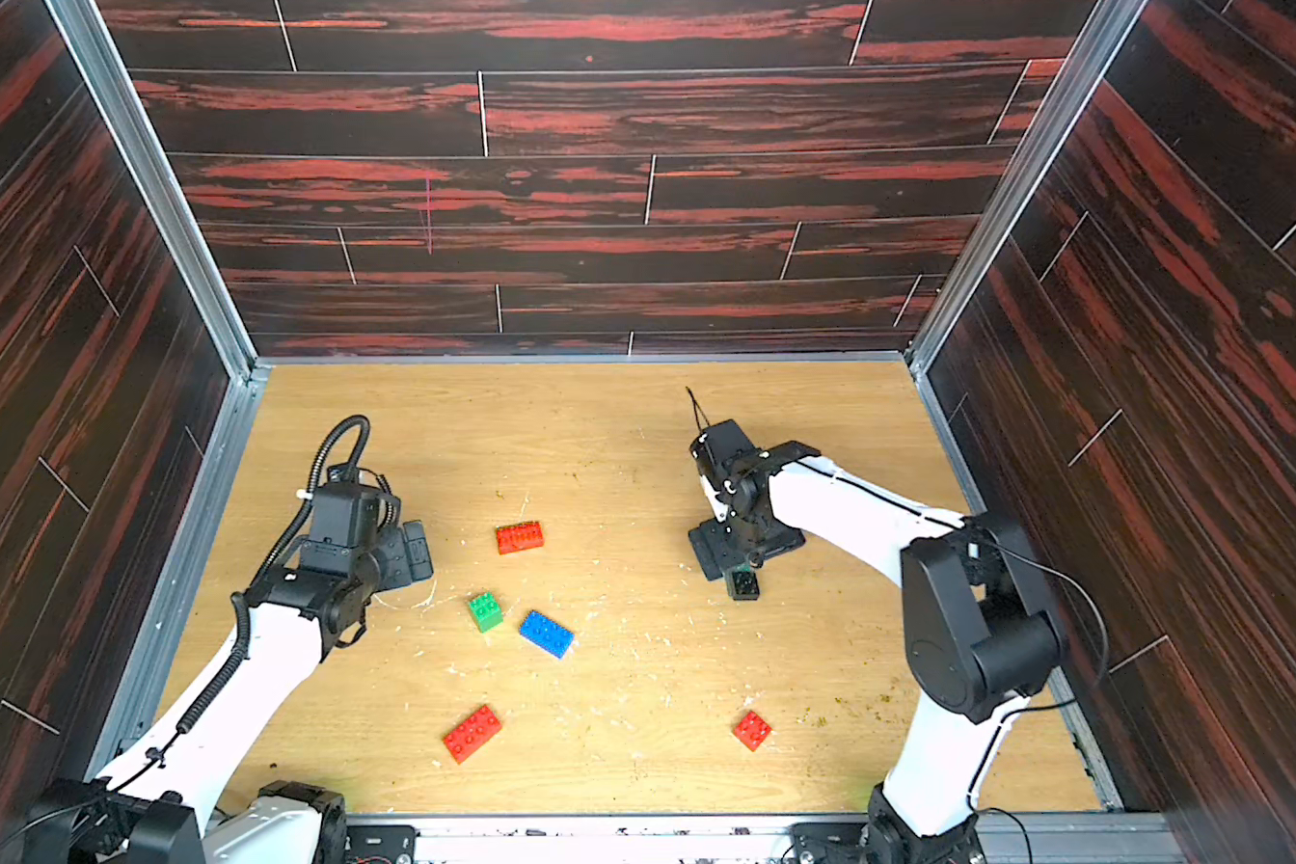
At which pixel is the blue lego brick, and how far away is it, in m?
(556, 639), 0.894 m
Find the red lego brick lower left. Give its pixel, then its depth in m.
(470, 737), 0.822 m
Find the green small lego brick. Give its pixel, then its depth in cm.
(487, 612), 89.8 cm
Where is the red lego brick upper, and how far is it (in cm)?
(510, 538), 98.6 cm
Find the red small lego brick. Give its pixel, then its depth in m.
(750, 729), 0.826 m
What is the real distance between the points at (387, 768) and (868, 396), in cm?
92.2
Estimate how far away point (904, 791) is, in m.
0.64
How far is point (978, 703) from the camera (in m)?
0.49
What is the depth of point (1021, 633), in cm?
50.4
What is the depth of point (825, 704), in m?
0.86
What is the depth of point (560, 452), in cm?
110.8
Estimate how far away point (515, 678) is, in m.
0.89
